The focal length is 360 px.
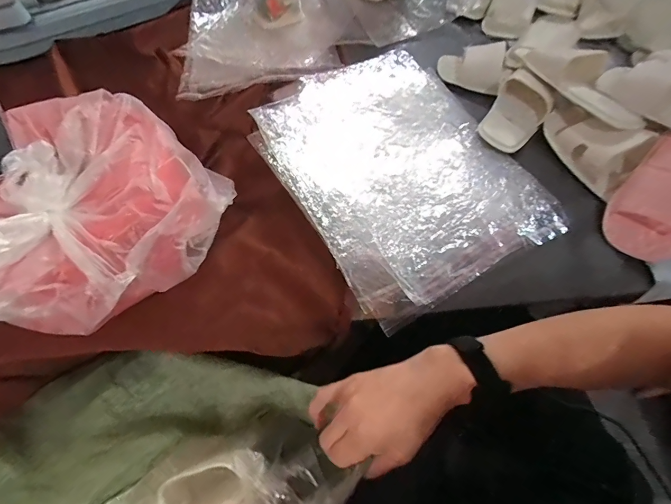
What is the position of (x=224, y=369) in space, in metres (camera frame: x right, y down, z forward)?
(-0.148, 0.157, 0.480)

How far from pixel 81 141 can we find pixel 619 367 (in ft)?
1.968

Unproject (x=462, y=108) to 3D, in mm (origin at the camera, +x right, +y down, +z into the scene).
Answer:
(223, -251, 627)

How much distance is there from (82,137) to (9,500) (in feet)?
1.365

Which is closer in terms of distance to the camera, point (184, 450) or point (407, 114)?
point (184, 450)

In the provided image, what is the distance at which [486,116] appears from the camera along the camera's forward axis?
613mm

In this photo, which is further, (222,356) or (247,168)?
(247,168)

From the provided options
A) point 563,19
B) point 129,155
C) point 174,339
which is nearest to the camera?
point 129,155

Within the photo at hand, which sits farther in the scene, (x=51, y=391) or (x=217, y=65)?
(x=217, y=65)

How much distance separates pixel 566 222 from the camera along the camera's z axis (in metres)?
0.518

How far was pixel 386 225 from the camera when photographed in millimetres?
503

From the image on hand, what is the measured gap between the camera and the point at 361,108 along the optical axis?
0.612 metres

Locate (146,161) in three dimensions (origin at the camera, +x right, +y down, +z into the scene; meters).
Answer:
(-0.213, -0.102, 0.405)

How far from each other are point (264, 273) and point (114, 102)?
0.937ft

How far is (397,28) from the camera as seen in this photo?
29.89 inches

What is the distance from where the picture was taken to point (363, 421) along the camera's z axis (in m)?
0.319

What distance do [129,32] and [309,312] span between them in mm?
665

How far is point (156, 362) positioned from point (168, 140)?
323mm

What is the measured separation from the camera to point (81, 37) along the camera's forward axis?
2.258ft

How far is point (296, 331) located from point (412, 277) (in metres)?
0.164

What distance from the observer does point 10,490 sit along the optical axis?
41.3 centimetres

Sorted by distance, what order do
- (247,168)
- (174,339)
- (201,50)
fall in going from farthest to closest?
(201,50)
(247,168)
(174,339)

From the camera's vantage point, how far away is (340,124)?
0.593m
